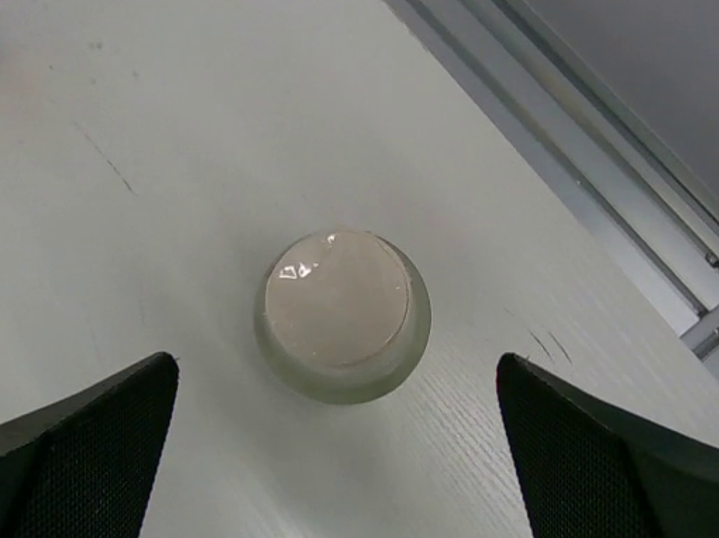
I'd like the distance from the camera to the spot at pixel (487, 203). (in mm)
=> Approx. 343 millimetres.
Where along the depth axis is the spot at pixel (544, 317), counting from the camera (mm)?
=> Approx. 326 millimetres.
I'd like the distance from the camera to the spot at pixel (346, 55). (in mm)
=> Approx. 367 millimetres.
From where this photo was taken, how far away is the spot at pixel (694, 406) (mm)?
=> Approx. 316 millimetres.
